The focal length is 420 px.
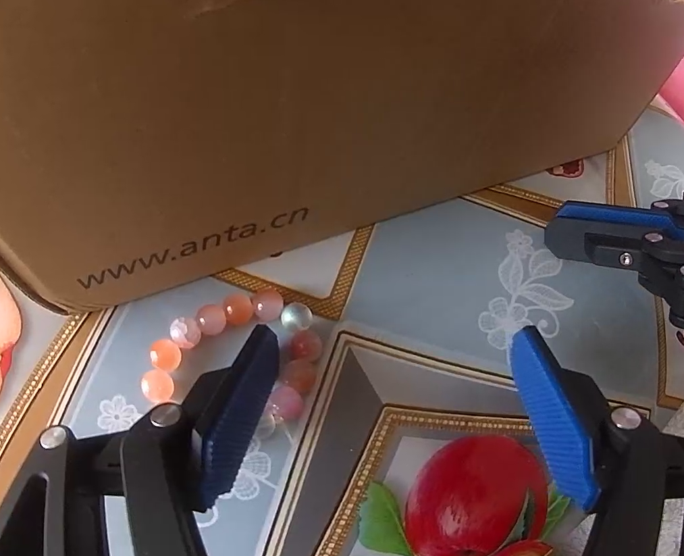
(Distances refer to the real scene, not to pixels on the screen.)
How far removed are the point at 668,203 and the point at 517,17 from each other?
0.10 meters

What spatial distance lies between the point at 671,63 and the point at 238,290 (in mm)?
230

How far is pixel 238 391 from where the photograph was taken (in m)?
0.09

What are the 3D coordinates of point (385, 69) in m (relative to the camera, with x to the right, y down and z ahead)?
(0.009, -0.048, 0.087)

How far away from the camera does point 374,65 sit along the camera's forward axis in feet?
0.28

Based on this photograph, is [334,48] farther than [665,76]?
No

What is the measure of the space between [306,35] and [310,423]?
104 mm

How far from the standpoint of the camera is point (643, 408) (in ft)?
0.44

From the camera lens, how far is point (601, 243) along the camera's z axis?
5.56 inches

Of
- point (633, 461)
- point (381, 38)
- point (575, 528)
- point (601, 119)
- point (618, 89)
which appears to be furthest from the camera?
point (601, 119)

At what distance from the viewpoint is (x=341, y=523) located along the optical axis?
0.11m

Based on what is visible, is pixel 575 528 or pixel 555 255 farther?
pixel 555 255

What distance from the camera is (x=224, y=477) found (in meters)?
0.08

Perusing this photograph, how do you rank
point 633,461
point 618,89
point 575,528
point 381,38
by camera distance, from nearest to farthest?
point 633,461, point 381,38, point 575,528, point 618,89

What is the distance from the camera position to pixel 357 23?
0.237ft

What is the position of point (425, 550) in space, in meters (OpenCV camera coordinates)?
(0.022, 0.084, 0.105)

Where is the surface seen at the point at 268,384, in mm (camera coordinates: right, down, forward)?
(-20, 28, 105)

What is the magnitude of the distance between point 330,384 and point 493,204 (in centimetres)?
10.6

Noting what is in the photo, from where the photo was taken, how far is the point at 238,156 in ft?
0.31

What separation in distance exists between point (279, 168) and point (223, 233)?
29 mm

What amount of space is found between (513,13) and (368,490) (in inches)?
5.46

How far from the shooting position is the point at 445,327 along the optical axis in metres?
0.14

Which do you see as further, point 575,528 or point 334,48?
point 575,528
